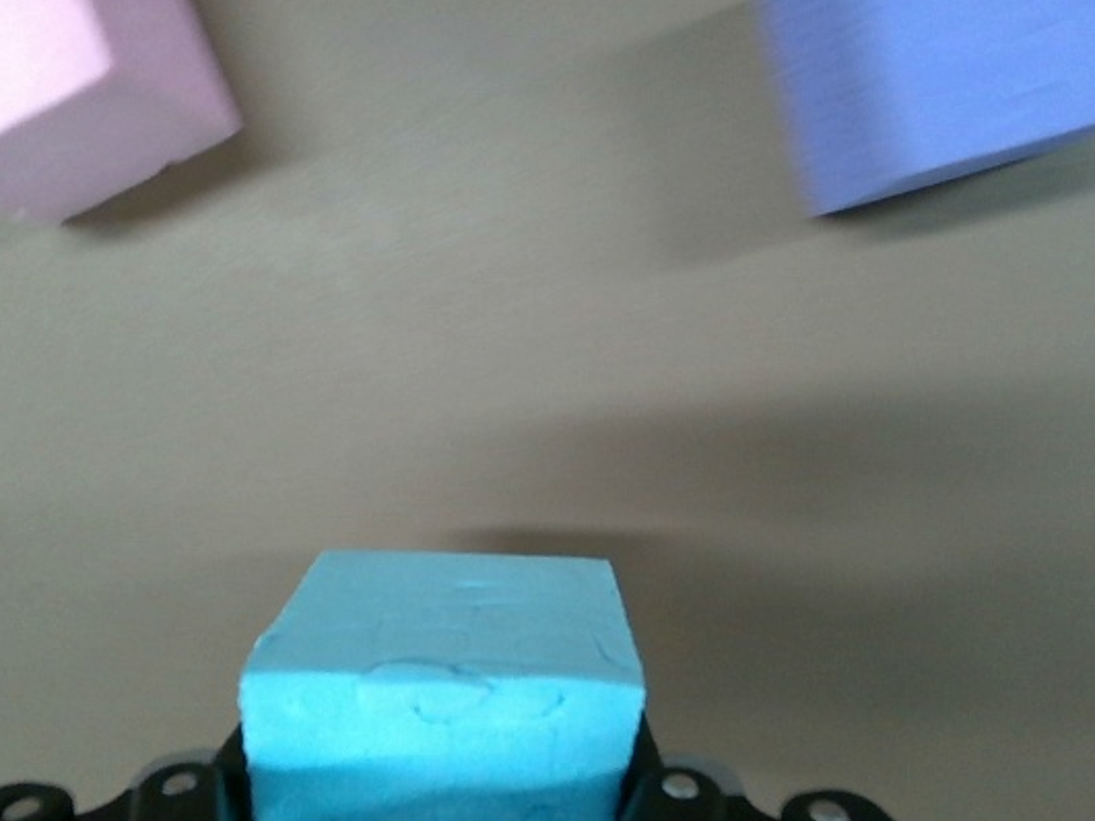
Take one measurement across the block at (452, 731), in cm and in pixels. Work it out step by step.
Physical size ≈ 6.0 cm
Edges: (244, 731), (636, 731)
Size in the image = 636 - 244 = 392 px
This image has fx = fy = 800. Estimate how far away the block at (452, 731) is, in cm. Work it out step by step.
Depth = focal length * physical size / size in the image = 800 * 6.0 / 392 = 12.2 cm
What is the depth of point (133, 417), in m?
0.250
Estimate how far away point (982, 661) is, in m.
0.227
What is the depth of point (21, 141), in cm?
18.6
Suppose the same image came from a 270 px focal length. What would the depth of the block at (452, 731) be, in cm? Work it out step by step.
Depth = focal length * physical size / size in the image = 270 * 6.0 / 392 = 4.1 cm
